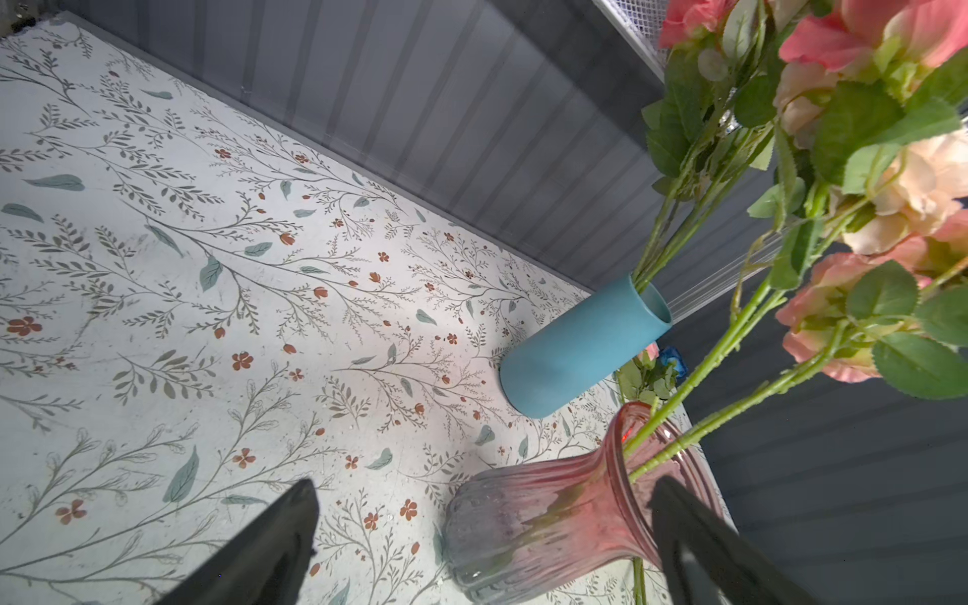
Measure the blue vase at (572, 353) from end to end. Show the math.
True size ~ 22.3 cm
Endpoints: (507, 398), (659, 294)
Apparent size = sqrt((659 - 507)**2 + (398 - 294)**2) = 184 px
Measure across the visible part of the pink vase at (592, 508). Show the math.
True size ~ 21.9 cm
Endpoints: (452, 574), (698, 459)
Apparent size = sqrt((698 - 452)**2 + (574 - 459)**2) = 272 px
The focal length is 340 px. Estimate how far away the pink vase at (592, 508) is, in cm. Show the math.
Depth = focal length * true size / apparent size = 340 * 21.9 / 272 = 27.4 cm
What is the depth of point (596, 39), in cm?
46.5
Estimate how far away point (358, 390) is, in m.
0.35
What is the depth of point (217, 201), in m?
0.37
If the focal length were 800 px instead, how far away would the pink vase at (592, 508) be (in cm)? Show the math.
Depth = focal length * true size / apparent size = 800 * 21.9 / 272 = 64.4 cm
